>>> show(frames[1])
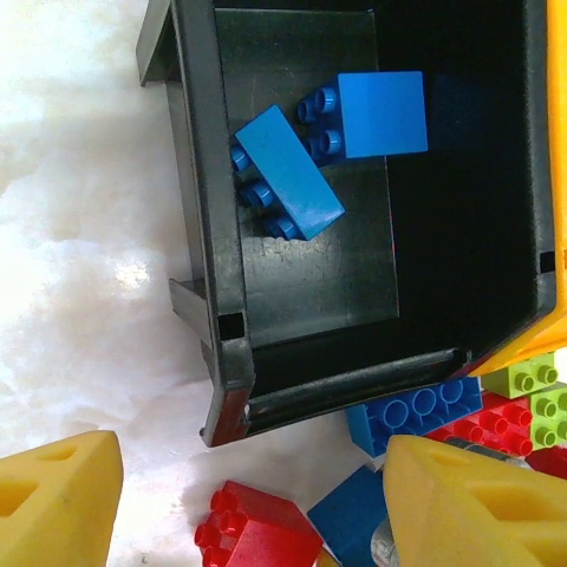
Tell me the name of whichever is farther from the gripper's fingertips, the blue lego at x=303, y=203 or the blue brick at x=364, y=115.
blue brick
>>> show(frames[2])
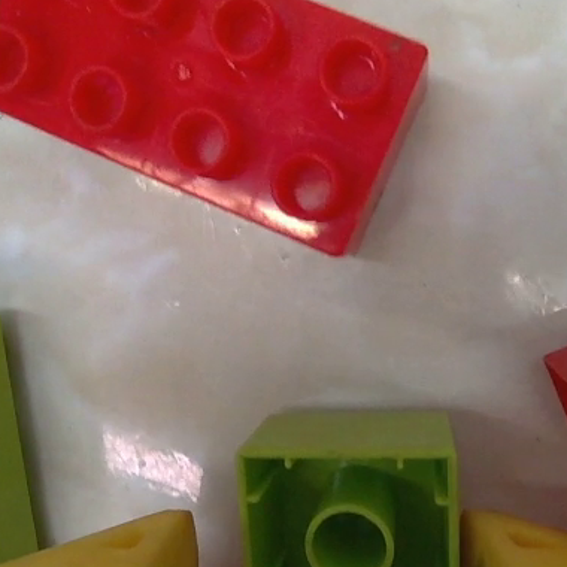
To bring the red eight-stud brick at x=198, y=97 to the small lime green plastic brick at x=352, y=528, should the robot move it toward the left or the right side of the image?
right
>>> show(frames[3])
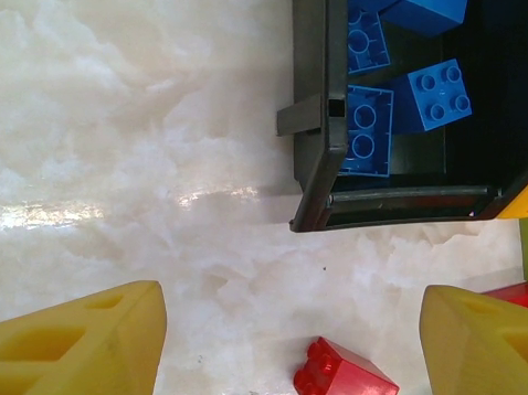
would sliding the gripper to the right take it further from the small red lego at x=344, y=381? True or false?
false
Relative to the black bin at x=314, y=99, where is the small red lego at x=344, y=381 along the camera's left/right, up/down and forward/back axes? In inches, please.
0.7 to the right, 5.4 down, 1.3 forward
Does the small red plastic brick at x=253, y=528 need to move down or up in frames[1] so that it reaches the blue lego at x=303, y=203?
up
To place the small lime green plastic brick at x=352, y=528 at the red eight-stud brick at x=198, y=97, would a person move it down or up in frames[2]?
up
